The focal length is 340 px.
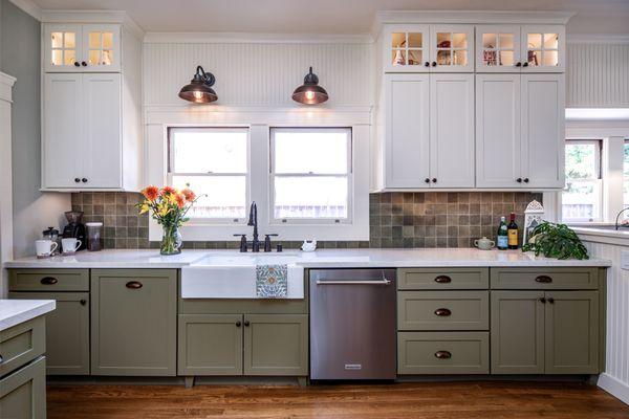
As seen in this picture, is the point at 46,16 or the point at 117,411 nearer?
the point at 117,411

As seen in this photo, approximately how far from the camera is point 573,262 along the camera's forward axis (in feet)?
7.82

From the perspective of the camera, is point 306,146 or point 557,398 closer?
point 557,398

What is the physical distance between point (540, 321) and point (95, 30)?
3935mm

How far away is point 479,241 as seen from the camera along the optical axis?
9.60 ft

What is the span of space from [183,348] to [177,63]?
234cm

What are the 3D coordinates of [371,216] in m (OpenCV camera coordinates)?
(0.51, 0.06, 3.05)

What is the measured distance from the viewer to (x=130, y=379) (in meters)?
2.45

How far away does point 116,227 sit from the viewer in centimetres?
301

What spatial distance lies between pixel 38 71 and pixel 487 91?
350 centimetres

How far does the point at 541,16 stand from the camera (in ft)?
8.80

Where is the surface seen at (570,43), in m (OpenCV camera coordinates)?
(2.24, -1.45, 2.98)

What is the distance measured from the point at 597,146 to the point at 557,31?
160cm

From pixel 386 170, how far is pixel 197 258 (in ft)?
5.24

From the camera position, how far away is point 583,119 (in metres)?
3.49

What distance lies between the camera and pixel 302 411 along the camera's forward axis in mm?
2139

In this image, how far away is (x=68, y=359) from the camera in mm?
2373

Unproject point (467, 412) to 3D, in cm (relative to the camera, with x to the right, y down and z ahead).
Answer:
(96, 127, 214)

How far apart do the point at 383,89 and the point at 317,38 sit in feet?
2.60

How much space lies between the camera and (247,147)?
305 cm

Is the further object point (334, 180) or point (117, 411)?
point (334, 180)
